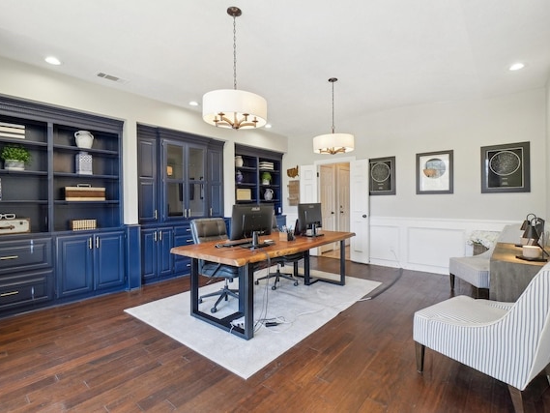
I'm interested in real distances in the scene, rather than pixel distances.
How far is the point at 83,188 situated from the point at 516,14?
5.05 meters

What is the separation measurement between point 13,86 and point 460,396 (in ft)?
16.3

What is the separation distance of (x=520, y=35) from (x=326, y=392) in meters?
3.54

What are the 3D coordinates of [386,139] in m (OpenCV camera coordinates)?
(2.06, -1.23, 5.24)

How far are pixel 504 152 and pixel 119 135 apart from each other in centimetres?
561

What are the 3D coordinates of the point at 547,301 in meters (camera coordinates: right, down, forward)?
(1.36, 0.47, 1.39)

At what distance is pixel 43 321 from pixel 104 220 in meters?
1.61

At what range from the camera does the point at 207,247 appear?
3.05 metres

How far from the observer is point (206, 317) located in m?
3.00

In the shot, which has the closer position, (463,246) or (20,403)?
(20,403)

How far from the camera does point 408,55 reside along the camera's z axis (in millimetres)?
3054

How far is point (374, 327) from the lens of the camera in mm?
2790

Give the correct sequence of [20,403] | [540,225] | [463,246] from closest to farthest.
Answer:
[20,403]
[540,225]
[463,246]

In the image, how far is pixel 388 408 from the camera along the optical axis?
5.57ft

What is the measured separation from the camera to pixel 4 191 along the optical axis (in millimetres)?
3552

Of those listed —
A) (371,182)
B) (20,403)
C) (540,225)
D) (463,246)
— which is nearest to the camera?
(20,403)

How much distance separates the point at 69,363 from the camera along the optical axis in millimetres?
2312

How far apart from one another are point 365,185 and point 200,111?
3.27m

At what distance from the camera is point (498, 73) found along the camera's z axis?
3.43 m

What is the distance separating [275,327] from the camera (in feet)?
9.18

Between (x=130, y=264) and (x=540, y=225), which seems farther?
(x=130, y=264)

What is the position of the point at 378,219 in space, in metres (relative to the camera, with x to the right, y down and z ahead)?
(1.96, 0.24, 5.38)

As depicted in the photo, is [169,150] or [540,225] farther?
[169,150]
